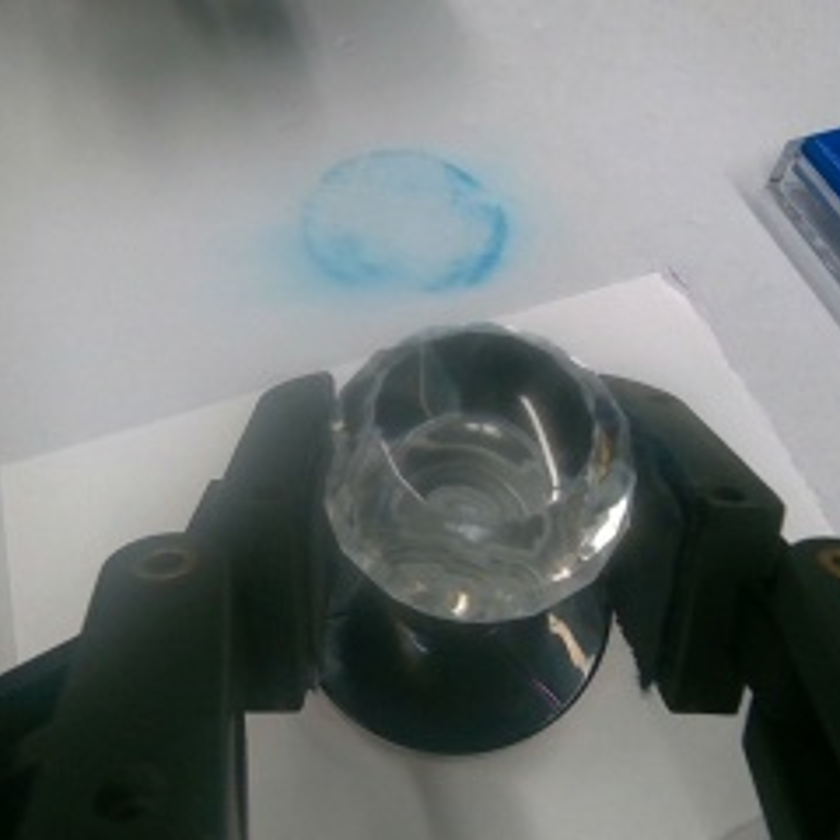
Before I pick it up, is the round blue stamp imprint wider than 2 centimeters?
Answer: Yes.
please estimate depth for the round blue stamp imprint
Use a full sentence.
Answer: Along the camera's viewing axis, the round blue stamp imprint is 18.2 centimeters out.
